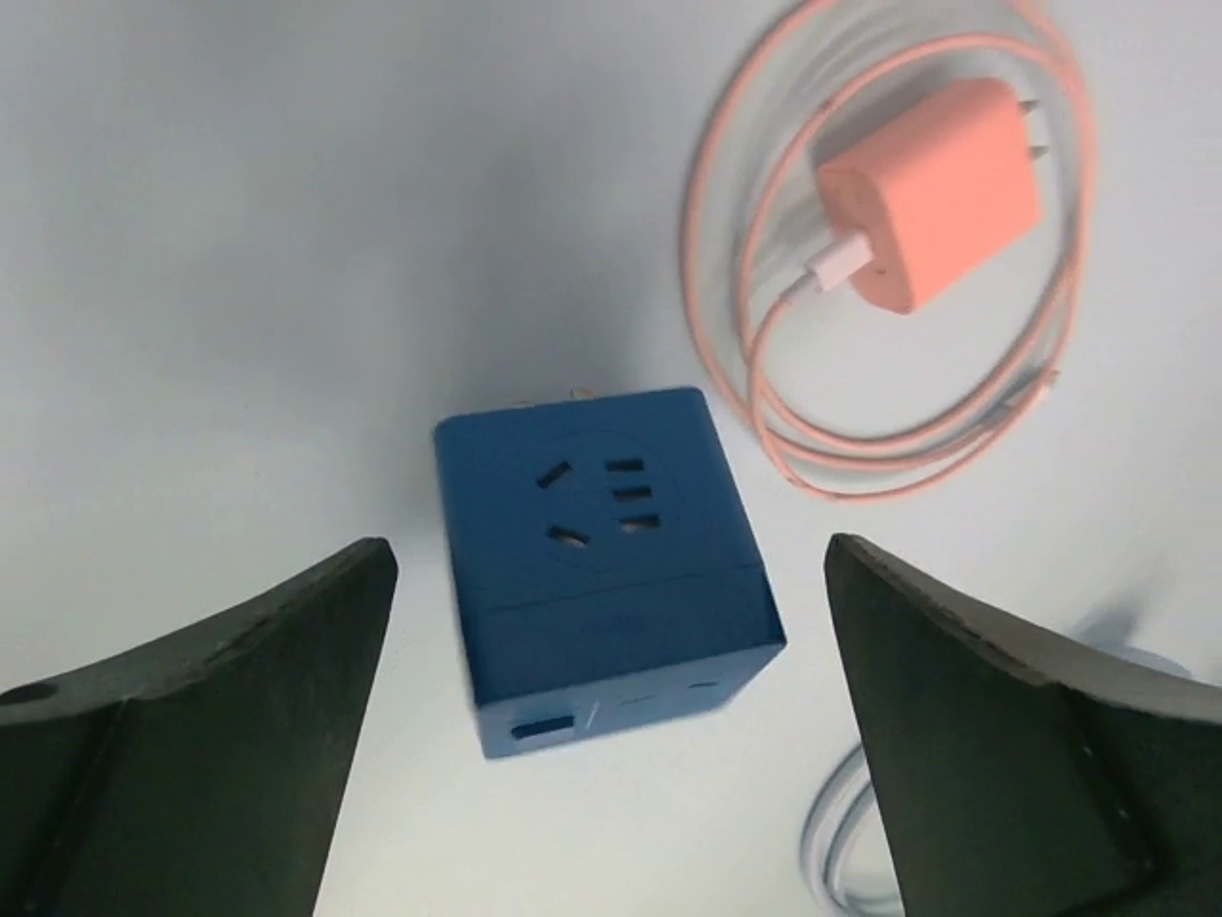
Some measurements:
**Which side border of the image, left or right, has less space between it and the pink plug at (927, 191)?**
right

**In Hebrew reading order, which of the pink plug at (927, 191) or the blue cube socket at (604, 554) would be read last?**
the blue cube socket

